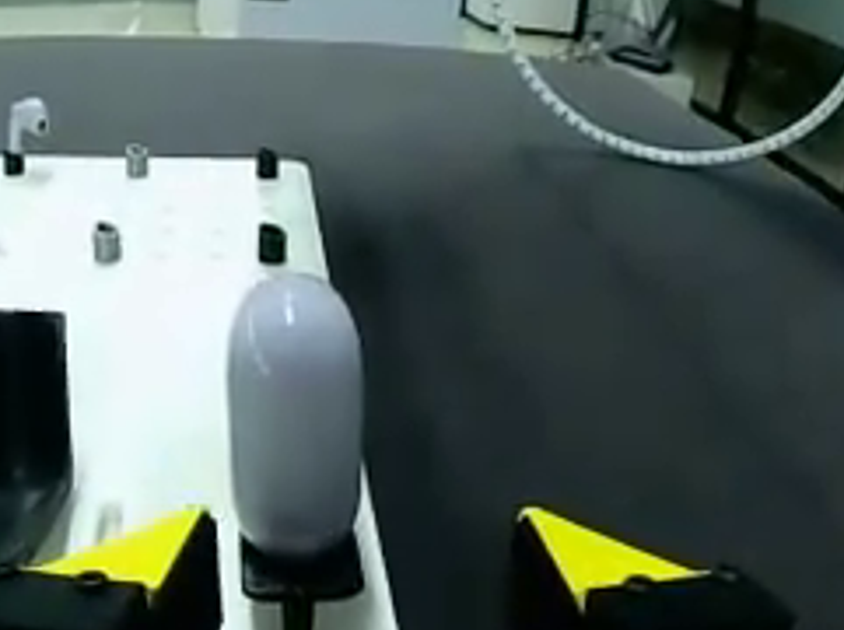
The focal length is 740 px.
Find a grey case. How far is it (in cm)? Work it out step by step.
Position in the image: (295, 400)
Opposite edges: (229, 414), (362, 414)
Apparent size = 362 - 229 = 133 px
Physical size ≈ 2.1 cm
Distance = focal length * physical size / apparent size = 740 * 2.1 / 133 = 11.7 cm
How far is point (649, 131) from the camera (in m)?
0.501
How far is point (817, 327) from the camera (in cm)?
26.8
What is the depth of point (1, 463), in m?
0.138
